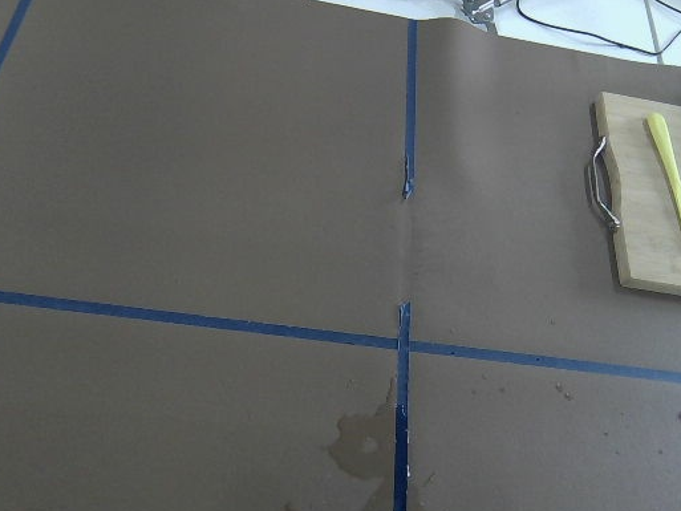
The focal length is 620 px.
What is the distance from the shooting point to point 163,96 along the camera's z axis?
0.61 meters

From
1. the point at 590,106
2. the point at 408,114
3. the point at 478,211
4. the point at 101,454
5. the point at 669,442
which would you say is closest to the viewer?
the point at 101,454

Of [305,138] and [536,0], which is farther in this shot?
[536,0]

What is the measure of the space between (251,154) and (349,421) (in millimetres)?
268

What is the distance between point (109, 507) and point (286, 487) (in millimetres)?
123

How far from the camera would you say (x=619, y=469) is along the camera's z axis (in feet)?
1.63

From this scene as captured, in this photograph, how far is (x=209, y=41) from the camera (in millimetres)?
653

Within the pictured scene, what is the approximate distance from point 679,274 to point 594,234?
87 millimetres

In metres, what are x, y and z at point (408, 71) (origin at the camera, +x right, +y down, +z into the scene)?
(0.074, -0.201, 0.678)

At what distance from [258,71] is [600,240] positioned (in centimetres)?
38.7

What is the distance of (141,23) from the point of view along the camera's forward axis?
0.65 metres

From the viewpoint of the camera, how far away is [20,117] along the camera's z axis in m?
0.58

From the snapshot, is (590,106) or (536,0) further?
(536,0)

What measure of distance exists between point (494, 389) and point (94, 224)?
0.37m

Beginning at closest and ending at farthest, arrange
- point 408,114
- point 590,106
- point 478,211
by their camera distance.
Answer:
point 478,211 < point 408,114 < point 590,106

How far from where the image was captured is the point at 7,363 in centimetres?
47.1

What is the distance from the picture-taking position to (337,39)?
68.4 centimetres

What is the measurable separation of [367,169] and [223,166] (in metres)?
0.14

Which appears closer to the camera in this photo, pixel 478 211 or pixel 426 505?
pixel 426 505

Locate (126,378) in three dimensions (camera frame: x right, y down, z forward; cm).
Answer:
(-16.4, 9.5, 47.8)

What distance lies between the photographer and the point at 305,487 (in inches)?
18.01

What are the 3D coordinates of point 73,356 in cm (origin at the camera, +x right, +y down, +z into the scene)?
(-20.5, 7.8, 48.0)

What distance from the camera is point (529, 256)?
0.59 m
